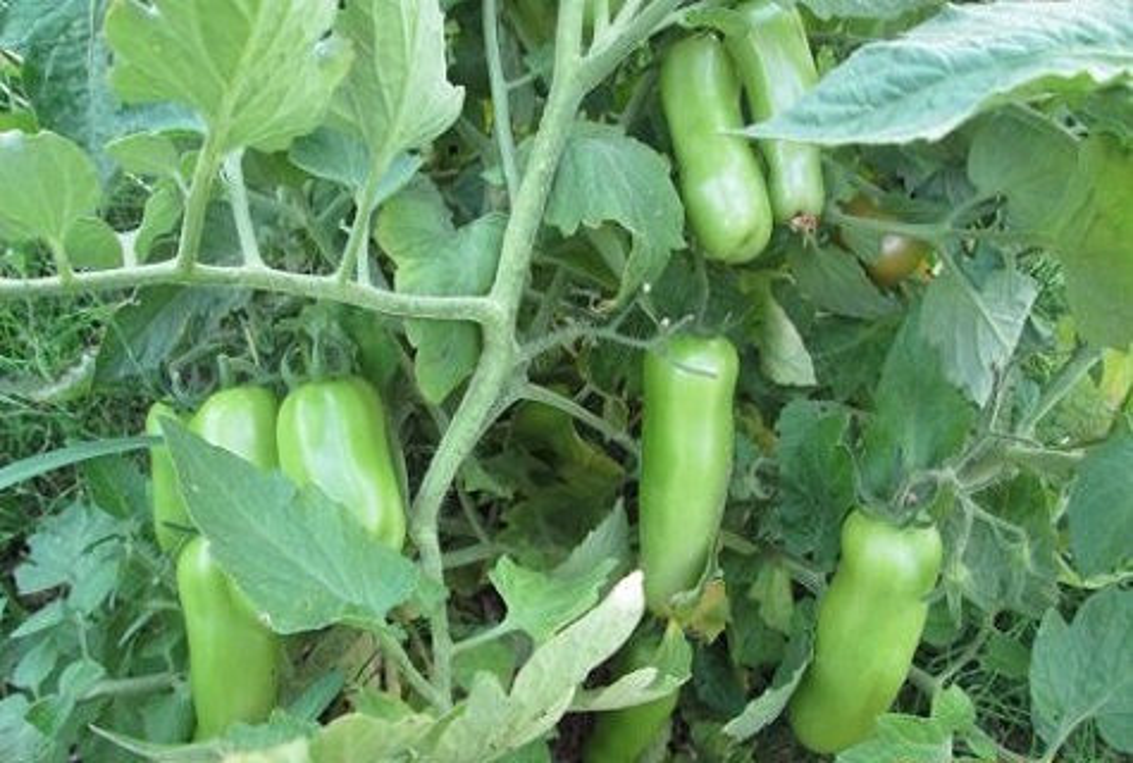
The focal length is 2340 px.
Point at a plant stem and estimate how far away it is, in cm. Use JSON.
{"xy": [196, 203], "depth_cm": 84.7}
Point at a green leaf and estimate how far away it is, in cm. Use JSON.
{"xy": [287, 542], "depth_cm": 87.3}
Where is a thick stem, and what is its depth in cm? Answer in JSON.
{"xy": [492, 346], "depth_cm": 96.2}
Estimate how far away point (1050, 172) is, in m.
0.955
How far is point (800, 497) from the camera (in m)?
1.064
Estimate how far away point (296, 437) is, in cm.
95.1
